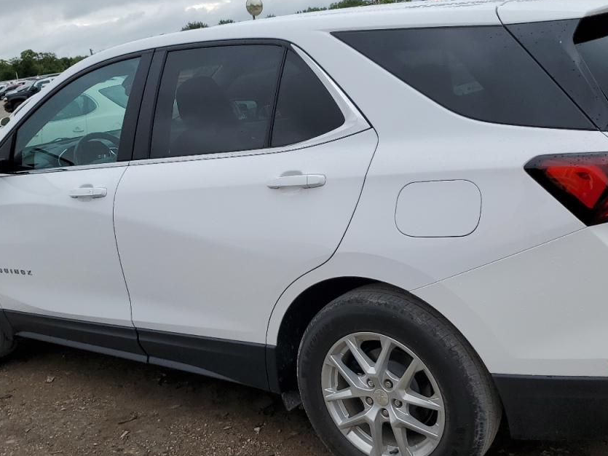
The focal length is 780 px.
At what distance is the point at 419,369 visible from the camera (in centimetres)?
268

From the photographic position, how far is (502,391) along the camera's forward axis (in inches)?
99.4

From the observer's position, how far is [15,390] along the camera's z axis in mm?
4283

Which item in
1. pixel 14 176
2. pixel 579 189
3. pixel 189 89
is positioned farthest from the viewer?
pixel 14 176

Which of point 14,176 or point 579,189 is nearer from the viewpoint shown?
point 579,189

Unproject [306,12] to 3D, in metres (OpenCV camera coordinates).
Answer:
(0.01, -0.88, 3.24)

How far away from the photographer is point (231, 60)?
329 centimetres

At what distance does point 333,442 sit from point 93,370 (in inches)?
78.9

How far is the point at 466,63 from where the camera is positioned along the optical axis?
2.64 metres

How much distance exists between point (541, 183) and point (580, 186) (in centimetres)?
11

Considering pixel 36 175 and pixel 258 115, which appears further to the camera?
pixel 36 175

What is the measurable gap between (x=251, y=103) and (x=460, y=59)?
891mm

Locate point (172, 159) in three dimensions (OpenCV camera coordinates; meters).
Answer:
(-0.56, -0.29, 3.35)

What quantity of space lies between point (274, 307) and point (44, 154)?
1.68 metres

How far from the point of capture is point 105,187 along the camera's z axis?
3.53 metres

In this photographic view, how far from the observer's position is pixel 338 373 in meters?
2.90

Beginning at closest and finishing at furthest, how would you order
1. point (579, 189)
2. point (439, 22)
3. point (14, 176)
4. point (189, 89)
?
1. point (579, 189)
2. point (439, 22)
3. point (189, 89)
4. point (14, 176)

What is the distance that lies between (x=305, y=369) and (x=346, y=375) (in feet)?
0.57

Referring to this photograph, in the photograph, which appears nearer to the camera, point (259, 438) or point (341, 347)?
point (341, 347)

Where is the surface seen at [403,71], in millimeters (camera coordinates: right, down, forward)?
(346, -544, 2754)

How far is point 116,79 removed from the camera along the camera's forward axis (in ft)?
12.3

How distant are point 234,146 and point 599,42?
141 cm

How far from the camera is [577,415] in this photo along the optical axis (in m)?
2.47
